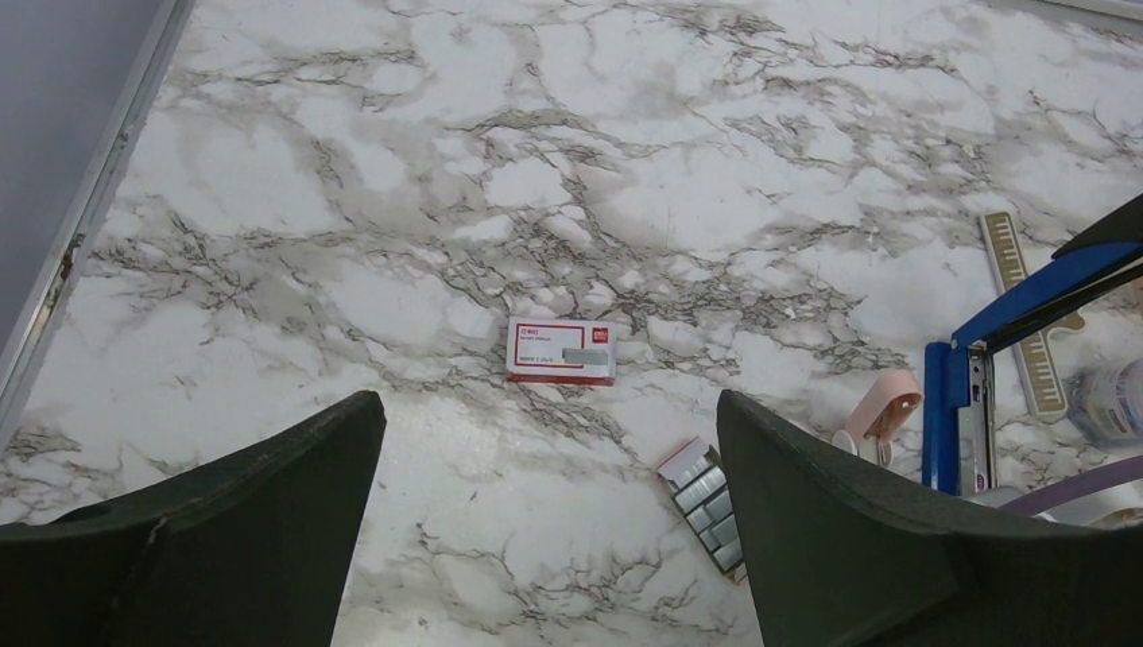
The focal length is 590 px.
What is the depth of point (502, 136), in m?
0.415
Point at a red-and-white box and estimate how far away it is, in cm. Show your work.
Pixel: (561, 349)
Edge pixels: (507, 349), (615, 353)
Apparent size = √((615 - 507)² + (353 - 349)²) = 108 px
True size ≈ 6.7 cm
Distance = focal length · true size / apparent size = 590 · 6.7 / 108 = 36.6 cm
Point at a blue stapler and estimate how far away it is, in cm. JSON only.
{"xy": [1097, 262], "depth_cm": 29.0}
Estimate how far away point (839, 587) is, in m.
0.082
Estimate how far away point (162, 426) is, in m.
0.349
